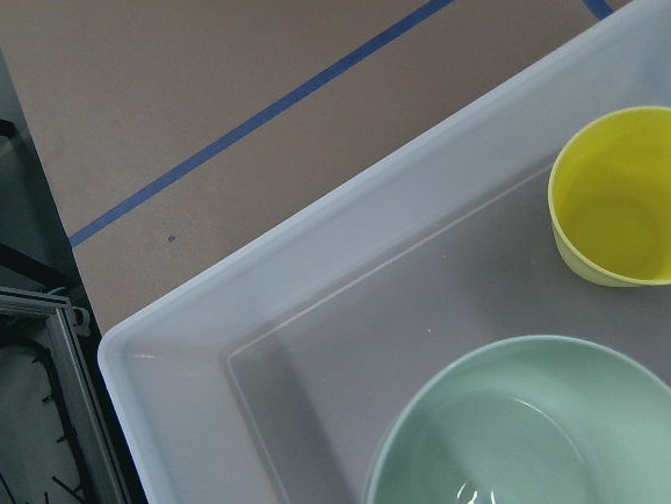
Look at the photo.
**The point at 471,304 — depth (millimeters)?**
319

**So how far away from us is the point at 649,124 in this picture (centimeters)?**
24.4

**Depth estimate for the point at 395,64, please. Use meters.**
0.366

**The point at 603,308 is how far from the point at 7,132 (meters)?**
1.728

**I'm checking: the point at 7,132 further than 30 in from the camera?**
yep

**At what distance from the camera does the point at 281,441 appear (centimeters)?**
33.4

